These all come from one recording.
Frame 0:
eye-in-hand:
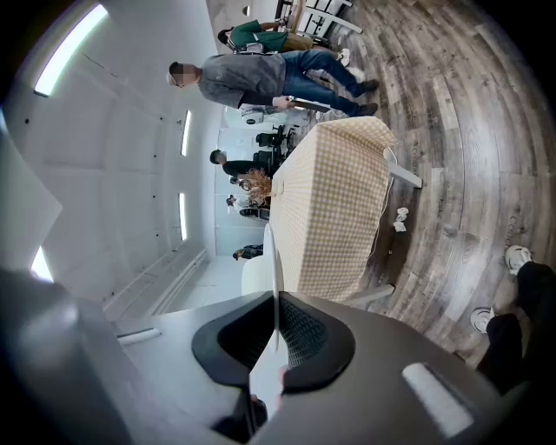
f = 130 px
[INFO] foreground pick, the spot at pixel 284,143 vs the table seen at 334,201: table seen at 334,201
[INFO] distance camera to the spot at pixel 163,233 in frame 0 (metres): 2.93
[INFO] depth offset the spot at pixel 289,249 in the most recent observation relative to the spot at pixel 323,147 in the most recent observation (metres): 0.24
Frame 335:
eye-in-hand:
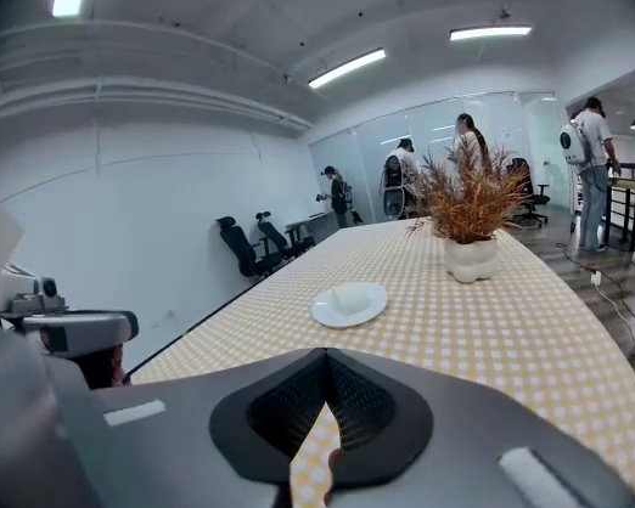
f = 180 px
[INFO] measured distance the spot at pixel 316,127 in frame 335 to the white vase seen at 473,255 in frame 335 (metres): 4.32
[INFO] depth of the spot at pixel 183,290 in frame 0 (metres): 2.75
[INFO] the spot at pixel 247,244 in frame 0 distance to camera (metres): 4.43
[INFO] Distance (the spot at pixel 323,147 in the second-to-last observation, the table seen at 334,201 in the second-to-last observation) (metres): 0.18
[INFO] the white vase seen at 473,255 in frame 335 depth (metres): 0.27
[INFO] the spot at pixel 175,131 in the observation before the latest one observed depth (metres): 2.78
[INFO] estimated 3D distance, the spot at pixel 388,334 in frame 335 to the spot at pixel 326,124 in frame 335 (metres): 4.30
